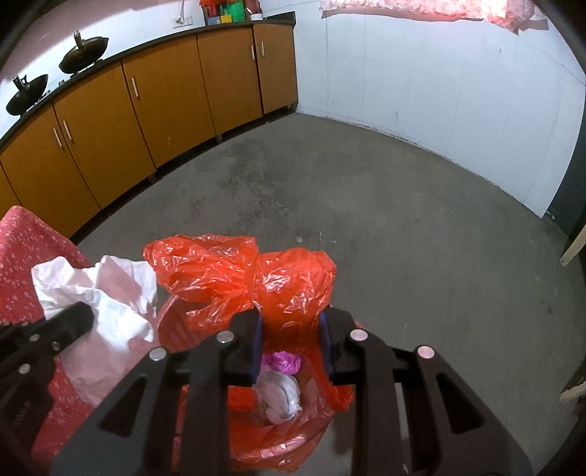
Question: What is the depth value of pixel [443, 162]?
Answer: 102.1 centimetres

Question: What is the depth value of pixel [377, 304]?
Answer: 54.2 centimetres

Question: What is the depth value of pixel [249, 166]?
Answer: 105.5 centimetres

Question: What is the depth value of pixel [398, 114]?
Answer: 109.3 centimetres

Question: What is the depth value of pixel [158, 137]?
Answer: 93.4 centimetres

